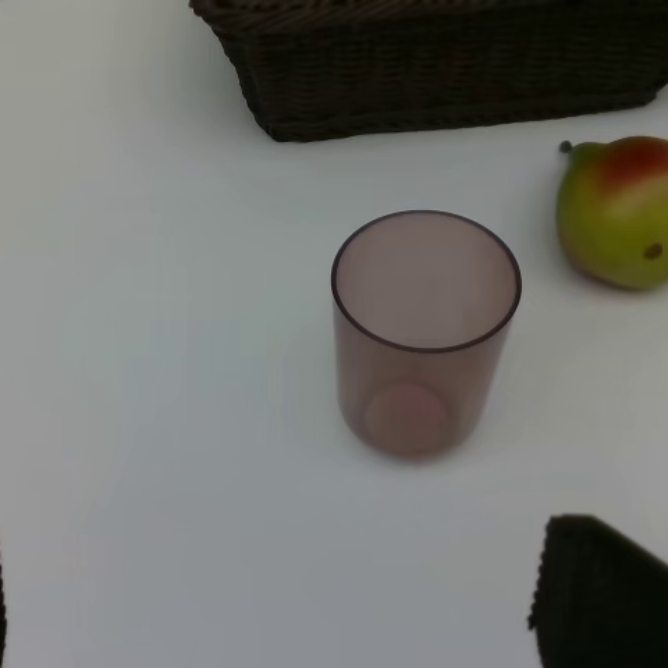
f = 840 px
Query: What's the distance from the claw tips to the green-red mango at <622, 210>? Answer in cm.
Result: It measures 29.1cm.
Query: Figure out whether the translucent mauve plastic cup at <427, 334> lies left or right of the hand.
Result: Going by the photo, right.
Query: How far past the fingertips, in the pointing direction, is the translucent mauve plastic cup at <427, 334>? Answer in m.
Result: 0.211m in the pointing direction.
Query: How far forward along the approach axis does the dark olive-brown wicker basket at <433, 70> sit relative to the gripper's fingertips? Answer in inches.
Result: 12.9in.
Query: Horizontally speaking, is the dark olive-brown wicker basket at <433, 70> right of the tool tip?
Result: yep
